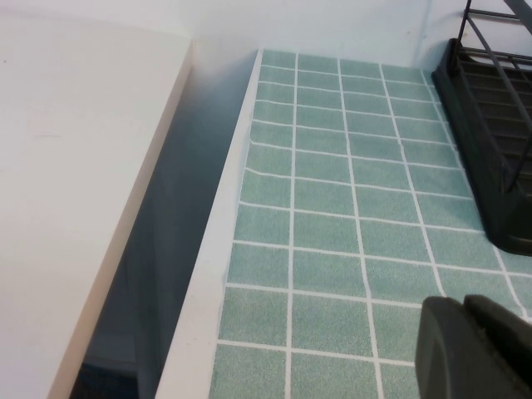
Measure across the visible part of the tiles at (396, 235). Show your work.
Actual span ≈ 19.7 cm
Edge pixels: (235, 224), (489, 242)
Span in pixels = √((489 − 235)² + (242 − 224)²) = 255 px
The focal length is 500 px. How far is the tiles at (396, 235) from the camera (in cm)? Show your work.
Distance from the camera = focal length × actual span ÷ span in pixels = 500 × 19.7 ÷ 255 = 38.6 cm
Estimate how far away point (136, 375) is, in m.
1.005
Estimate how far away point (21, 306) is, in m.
0.301
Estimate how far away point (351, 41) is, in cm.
60.8
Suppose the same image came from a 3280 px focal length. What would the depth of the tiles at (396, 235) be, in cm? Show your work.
Distance from the camera = focal length × actual span ÷ span in pixels = 3280 × 19.7 ÷ 255 = 253.4 cm
